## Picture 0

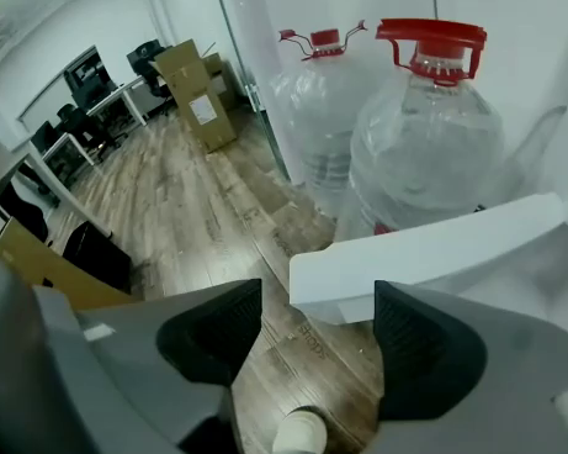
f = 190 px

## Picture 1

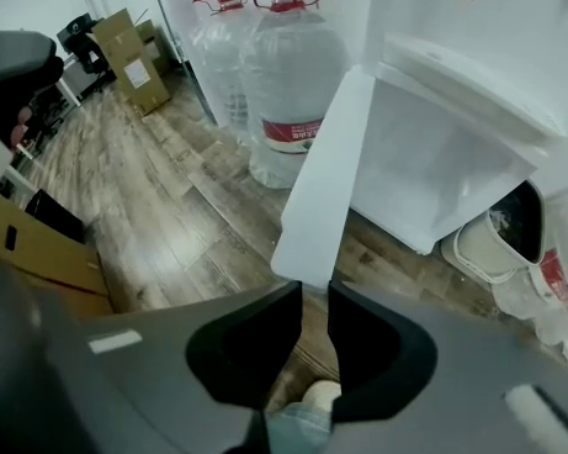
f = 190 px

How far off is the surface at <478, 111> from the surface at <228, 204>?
65.1cm

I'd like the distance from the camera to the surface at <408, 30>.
10.8cm

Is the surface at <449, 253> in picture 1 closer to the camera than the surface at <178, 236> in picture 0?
yes

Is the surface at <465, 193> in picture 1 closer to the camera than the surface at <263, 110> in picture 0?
yes

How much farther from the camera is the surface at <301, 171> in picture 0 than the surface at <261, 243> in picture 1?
15.2cm

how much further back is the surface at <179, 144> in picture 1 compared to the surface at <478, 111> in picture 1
70.3cm

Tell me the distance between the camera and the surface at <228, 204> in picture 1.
62.4cm

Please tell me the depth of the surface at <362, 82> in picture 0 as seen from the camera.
29.3cm

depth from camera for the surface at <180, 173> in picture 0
114.9cm

